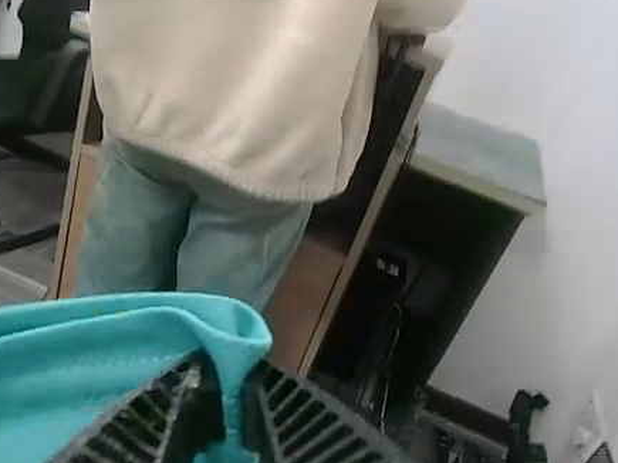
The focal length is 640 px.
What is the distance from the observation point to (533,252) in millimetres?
1625

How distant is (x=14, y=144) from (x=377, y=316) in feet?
3.969

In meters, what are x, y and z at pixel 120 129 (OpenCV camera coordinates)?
(-0.242, -0.130, 0.820)

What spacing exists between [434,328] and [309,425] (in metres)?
1.544

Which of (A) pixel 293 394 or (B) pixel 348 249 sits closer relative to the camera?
(A) pixel 293 394

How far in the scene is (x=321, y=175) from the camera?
2.726 ft

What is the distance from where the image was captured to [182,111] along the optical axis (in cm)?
78.4

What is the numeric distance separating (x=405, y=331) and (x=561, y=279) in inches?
15.48

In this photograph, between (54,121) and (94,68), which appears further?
(54,121)

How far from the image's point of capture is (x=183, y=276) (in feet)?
3.244

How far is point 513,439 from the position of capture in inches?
64.16

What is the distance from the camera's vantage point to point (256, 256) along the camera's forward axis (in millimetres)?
950

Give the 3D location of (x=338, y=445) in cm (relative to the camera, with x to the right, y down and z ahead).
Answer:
(0.5, 3.3, 10.0)

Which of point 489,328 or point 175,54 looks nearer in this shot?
point 175,54

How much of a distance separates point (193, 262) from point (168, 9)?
0.372 meters

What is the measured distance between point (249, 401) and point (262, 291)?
889 millimetres

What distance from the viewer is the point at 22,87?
6.050ft

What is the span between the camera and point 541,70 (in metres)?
1.516

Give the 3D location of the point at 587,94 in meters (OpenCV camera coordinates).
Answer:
(0.612, -0.300, 1.493)

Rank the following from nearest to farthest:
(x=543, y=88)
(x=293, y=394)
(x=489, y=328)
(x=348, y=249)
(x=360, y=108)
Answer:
(x=293, y=394)
(x=360, y=108)
(x=348, y=249)
(x=543, y=88)
(x=489, y=328)

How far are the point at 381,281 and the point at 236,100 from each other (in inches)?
35.17

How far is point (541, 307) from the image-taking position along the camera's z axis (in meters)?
1.648

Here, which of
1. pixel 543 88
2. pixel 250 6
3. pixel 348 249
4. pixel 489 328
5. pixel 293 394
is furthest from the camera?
pixel 489 328
